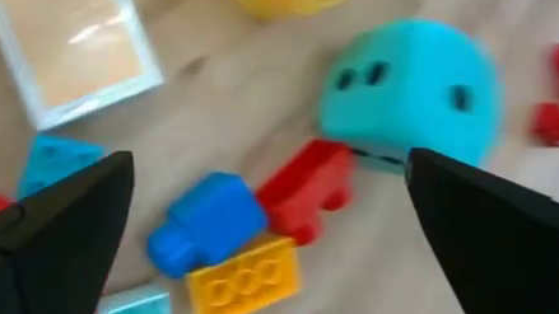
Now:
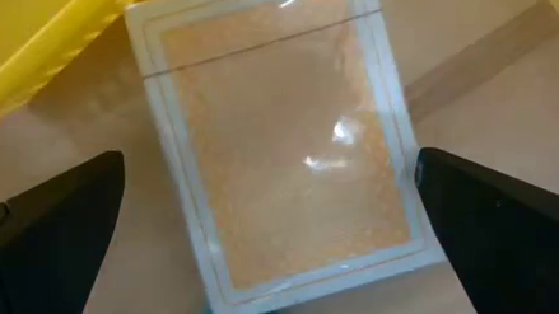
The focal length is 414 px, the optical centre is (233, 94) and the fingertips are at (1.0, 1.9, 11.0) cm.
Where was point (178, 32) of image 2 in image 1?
out of view
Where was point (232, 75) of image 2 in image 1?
out of view
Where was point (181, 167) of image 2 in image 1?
[7, 39]
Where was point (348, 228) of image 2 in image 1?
[108, 69]
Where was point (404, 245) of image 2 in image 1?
[141, 75]
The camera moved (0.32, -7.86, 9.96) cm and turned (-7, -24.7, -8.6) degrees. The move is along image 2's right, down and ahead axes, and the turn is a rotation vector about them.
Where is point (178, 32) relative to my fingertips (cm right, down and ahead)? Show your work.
Same point in image 1: out of view, so can't triangulate
Estimated depth ≈ 10.2 cm
Right of the camera = (x - centre x) · depth / focal length = (178 - 233) · 10.2 / 414 = -1.4 cm
Down from the camera = (y - centre y) · depth / focal length = (32 - 94) · 10.2 / 414 = -1.5 cm
Offset = (right, down, depth) - fingertips = (-1.4, -1.5, 10.2) - (1.0, 1.9, 11.0) = (-2.4, -3.4, -0.8) cm
Between the fingers? no
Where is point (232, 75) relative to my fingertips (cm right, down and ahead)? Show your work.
Same point in image 1: out of view, so can't triangulate
Estimated depth ≈ 10.3 cm
Right of the camera = (x - centre x) · depth / focal length = (232 - 233) · 10.3 / 414 = 0.0 cm
Down from the camera = (y - centre y) · depth / focal length = (75 - 94) · 10.3 / 414 = -0.5 cm
Offset = (right, down, depth) - fingertips = (0.0, -0.5, 10.3) - (1.0, 1.9, 11.0) = (-1.0, -2.4, -0.7) cm
Between the fingers? no
